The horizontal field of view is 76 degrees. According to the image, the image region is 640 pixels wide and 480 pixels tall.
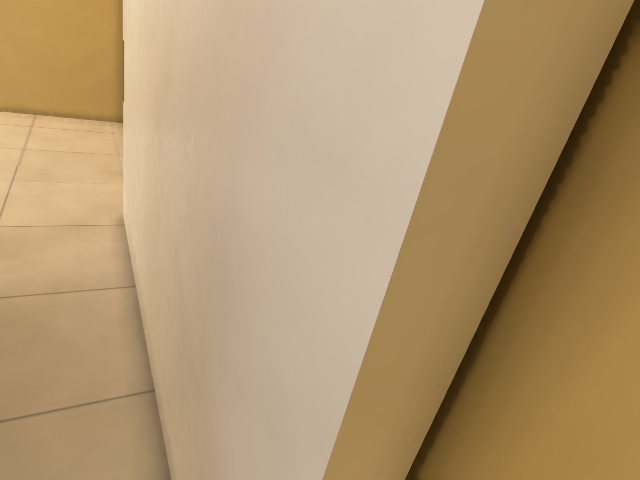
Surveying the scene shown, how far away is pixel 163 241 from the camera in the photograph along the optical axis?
1.729 ft

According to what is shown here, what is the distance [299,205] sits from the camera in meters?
0.182

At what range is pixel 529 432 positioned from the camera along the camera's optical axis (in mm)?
166

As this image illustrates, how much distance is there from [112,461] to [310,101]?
587mm

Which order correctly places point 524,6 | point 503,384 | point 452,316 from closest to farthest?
point 524,6 → point 452,316 → point 503,384

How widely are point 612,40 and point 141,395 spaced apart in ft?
2.338

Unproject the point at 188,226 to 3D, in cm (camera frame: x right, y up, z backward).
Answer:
(-12.6, 1.3, -38.9)

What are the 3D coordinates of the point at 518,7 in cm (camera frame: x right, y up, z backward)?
(4.9, 5.7, -10.0)

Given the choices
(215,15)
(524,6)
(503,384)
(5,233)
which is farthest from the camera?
(5,233)

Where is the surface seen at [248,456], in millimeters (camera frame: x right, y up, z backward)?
(-45, -137, -256)

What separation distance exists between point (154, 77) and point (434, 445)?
544 mm

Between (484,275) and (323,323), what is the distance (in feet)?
0.214

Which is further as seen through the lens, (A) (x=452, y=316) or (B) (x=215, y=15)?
(B) (x=215, y=15)

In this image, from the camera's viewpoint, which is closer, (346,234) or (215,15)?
(346,234)

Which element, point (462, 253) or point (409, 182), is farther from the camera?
point (462, 253)

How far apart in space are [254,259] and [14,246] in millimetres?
950

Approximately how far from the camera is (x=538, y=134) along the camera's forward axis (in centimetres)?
12.7

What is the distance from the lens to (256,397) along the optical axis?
9.43 inches

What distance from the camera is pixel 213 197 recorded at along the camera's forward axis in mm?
307

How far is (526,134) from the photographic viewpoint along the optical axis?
0.124m

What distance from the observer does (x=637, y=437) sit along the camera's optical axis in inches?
5.24

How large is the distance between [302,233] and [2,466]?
1.936 feet

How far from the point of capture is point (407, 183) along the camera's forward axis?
0.120m
